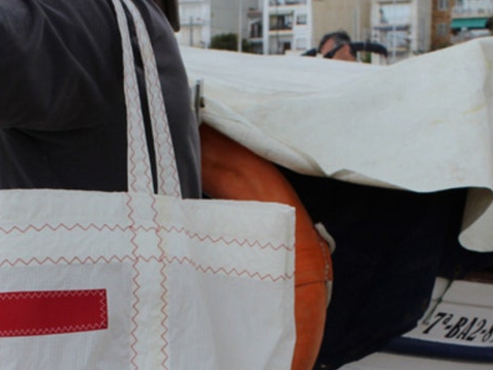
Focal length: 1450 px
1. For this image, determine the depth of the orange buoy. Answer in m. Leave out the unit.
3.22
